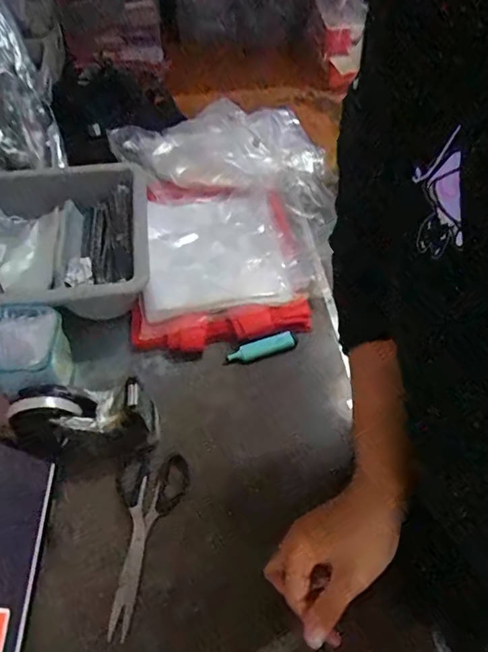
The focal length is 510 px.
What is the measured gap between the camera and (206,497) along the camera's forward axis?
623mm

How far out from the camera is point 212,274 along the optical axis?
2.562 ft

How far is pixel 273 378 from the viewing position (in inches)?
28.23

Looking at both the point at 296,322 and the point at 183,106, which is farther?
the point at 183,106

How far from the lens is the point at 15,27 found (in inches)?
31.92

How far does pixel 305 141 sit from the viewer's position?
3.253 ft

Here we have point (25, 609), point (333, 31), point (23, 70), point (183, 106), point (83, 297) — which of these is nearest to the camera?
point (25, 609)

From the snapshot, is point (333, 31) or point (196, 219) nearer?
point (196, 219)

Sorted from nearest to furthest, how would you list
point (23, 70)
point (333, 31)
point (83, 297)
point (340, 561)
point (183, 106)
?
point (340, 561)
point (83, 297)
point (23, 70)
point (333, 31)
point (183, 106)

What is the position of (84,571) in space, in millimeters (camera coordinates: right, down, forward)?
(-175, 269, 565)

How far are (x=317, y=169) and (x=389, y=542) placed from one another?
0.727 meters

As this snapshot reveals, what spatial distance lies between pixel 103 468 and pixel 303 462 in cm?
24.8

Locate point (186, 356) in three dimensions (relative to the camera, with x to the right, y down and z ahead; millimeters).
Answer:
(-82, 43, 728)

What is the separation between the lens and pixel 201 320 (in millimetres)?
734

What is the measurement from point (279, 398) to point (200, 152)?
476mm

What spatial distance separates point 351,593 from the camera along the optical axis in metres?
0.405

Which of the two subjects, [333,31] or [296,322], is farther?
[333,31]

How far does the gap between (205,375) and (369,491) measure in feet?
1.100

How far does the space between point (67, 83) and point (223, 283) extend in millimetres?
641

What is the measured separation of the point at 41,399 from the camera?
0.582m

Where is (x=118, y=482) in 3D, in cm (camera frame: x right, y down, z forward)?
(-15.0, 18.7, 61.4)

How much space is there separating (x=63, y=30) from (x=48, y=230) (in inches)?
21.06

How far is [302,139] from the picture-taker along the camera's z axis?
988 millimetres
